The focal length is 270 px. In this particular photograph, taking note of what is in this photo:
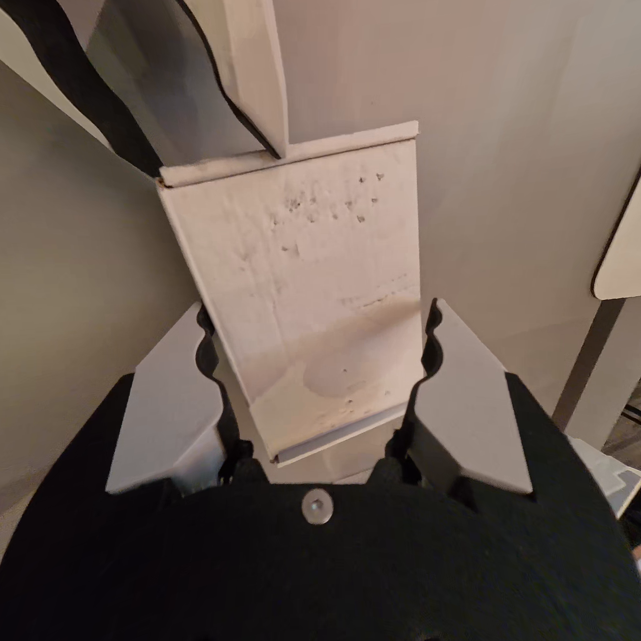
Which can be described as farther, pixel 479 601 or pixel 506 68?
pixel 506 68

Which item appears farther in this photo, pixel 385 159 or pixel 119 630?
pixel 385 159

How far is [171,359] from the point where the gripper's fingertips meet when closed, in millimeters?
86

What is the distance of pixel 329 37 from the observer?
0.440 feet

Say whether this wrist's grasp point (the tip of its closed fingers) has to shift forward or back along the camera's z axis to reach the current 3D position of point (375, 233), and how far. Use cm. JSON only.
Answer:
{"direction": "back", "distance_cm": 2.9}

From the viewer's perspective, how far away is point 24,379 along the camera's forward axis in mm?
146

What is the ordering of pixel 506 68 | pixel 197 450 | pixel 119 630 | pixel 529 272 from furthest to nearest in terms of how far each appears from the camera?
pixel 529 272, pixel 506 68, pixel 197 450, pixel 119 630

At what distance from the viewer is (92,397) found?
162 mm

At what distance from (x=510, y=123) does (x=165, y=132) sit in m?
0.22

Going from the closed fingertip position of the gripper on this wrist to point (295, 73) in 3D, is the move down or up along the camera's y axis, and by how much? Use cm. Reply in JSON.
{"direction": "up", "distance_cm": 10.9}

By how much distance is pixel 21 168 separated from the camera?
11.6cm

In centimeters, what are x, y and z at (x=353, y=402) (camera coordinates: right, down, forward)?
(1.9, 4.7, 15.6)

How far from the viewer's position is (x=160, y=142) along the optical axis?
0.13 m

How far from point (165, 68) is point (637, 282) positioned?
0.47m

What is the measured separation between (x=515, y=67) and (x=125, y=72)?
0.725ft

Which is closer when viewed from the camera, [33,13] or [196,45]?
[33,13]

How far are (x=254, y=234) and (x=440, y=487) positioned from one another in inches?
4.06

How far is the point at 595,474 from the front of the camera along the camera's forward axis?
251mm

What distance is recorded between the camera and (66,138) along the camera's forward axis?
11.7 centimetres

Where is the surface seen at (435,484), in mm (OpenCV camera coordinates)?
(29, 41, 68)

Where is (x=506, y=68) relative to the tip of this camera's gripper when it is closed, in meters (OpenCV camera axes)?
(0.116, -0.143, 0.016)

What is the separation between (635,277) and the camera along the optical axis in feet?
0.97

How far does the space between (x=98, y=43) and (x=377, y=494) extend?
0.19m

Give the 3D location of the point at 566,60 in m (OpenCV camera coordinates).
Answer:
(0.163, -0.173, 0.179)

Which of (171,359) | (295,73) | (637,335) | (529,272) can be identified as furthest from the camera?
(637,335)

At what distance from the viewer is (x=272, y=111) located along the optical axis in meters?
0.08

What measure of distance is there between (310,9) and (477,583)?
20.9 centimetres
